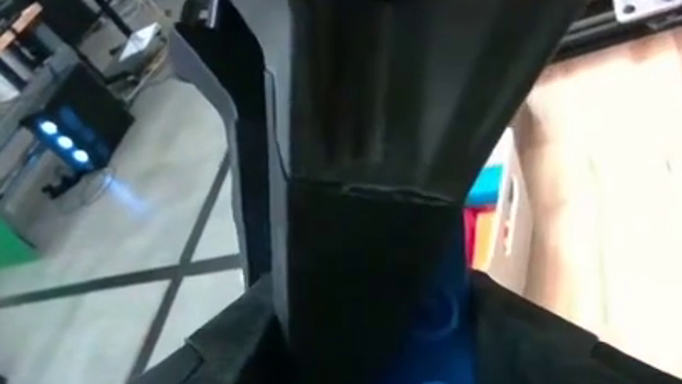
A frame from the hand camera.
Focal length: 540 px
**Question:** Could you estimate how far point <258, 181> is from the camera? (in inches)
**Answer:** 4.6

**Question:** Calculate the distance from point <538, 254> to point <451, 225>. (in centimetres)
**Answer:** 33.7

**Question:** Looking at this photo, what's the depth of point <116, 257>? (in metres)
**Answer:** 2.533

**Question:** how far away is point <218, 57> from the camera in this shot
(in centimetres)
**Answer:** 12.3

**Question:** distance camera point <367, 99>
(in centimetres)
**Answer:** 7.4

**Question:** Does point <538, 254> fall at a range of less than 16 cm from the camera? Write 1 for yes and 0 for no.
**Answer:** 0

